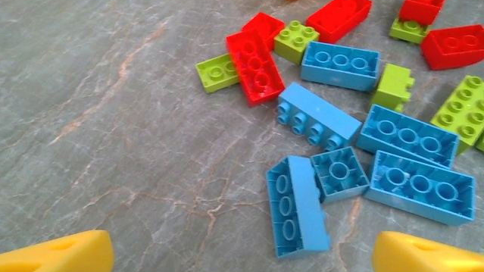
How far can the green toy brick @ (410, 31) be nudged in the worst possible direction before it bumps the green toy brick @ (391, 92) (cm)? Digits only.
6.7
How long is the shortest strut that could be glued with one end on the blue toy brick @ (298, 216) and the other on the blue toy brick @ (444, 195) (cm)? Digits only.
3.5
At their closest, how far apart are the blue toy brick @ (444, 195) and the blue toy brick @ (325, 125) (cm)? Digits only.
1.9
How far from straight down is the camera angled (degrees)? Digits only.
30
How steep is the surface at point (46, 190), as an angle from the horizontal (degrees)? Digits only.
0
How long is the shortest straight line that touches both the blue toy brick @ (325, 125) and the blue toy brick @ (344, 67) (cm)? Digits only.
2.8
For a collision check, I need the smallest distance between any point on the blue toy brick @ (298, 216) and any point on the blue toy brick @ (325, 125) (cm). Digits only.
2.4
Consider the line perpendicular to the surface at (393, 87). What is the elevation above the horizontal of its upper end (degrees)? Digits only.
89
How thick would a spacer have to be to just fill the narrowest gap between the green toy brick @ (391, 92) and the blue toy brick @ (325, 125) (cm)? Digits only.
3.1
